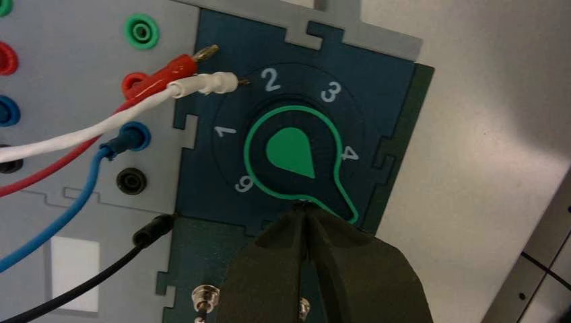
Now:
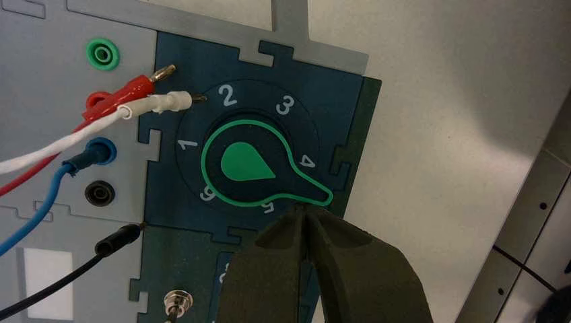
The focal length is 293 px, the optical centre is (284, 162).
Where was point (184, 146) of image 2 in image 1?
[221, 133]
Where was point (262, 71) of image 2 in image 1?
[309, 55]
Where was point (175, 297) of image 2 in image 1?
[204, 292]
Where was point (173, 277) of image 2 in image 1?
[202, 271]
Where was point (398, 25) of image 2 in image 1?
[438, 14]
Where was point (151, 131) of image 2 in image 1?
[188, 116]
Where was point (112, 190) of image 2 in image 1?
[144, 178]
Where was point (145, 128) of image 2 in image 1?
[181, 113]
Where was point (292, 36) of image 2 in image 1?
[343, 17]
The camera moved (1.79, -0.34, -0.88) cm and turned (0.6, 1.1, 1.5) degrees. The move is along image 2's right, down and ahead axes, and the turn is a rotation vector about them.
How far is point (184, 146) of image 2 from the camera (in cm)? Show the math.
Same point in image 1: (221, 133)
Lens distortion: small
Without the rotation = (221, 133) rotated by (-0.6, -1.1, -1.5) degrees = (214, 138)
Shift in x = 214 - 184 = 30 px
Pixels from centre = 214 - 284 = -70 px
Depth = (focal length * move right - pixels from centre * move ahead) / shift = (293 * 1.79 - (-70) * (-0.88)) / 30 = (524.47 - 61.6) / 30 = 462.87 / 30 = 15.4 cm
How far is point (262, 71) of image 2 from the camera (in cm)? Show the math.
Same point in image 1: (309, 55)
Lens distortion: small
Without the rotation = (309, 55) rotated by (-0.6, -1.1, -1.5) degrees = (301, 58)
Shift in x = 301 - 262 = 39 px
Pixels from centre = 301 - 284 = 17 px
Depth = (focal length * move right - pixels from centre * move ahead) / shift = (293 * 1.79 - 17 * (-0.88)) / 39 = (524.47 - (-14.96)) / 39 = 539.43 / 39 = 13.8 cm
